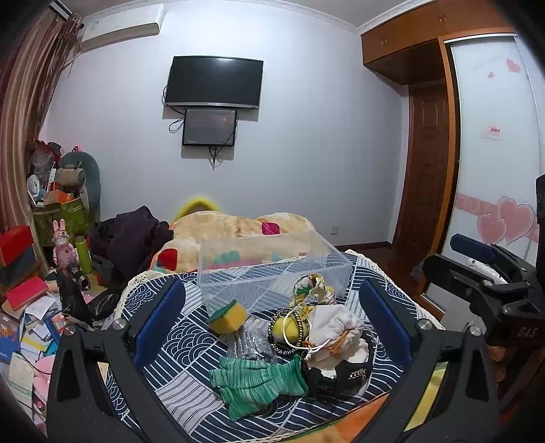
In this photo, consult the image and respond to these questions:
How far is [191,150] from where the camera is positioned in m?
1.478

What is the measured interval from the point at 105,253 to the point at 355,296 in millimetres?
893

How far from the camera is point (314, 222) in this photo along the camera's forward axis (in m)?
1.984

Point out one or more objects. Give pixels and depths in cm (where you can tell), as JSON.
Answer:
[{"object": "green knitted glove", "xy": [255, 382], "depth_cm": 17.5}, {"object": "white drawstring pouch", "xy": [336, 327], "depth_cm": 22.2}, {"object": "clear plastic bin", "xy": [273, 269]}, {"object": "yellow-and-green sponge", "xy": [227, 315], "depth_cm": 24.7}, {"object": "yellow ball", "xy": [290, 329], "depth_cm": 24.9}]

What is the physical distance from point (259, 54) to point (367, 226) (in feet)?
6.831

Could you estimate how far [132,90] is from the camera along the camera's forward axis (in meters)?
1.160

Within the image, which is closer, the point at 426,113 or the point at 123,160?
the point at 123,160

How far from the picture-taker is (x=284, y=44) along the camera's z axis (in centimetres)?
138.5

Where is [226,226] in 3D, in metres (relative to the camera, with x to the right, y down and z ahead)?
(-0.202, 0.025, 0.896)

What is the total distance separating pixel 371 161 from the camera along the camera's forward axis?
1981mm

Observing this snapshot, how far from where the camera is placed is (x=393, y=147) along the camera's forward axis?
202.2 centimetres

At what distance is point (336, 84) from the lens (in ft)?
5.344

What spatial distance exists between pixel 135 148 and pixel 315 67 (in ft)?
5.629

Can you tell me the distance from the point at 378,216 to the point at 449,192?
4.033ft

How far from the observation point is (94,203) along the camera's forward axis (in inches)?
47.64

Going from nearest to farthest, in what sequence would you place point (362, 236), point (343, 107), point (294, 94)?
point (294, 94), point (343, 107), point (362, 236)

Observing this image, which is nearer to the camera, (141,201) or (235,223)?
(235,223)

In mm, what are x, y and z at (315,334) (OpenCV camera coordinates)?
(52, 140, 226)
